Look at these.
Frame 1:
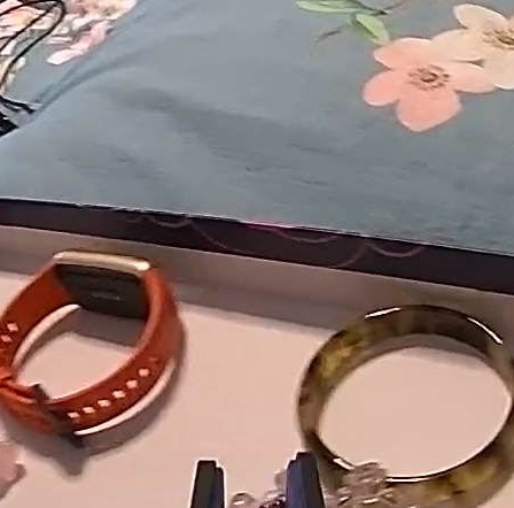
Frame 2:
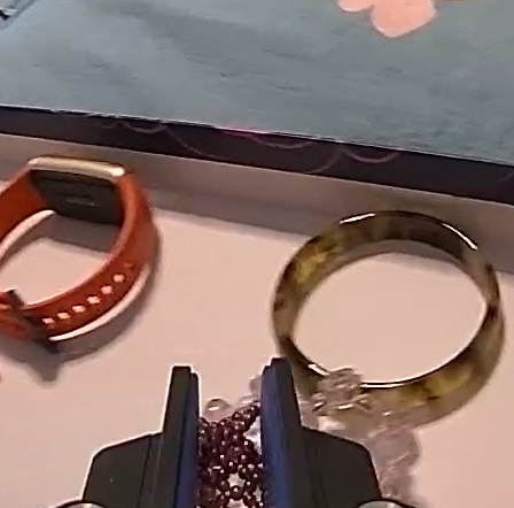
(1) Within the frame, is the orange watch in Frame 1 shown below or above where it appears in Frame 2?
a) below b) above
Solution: a
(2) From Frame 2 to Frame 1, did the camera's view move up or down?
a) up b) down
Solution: a
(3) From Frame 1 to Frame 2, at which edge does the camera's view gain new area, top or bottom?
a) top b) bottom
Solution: b
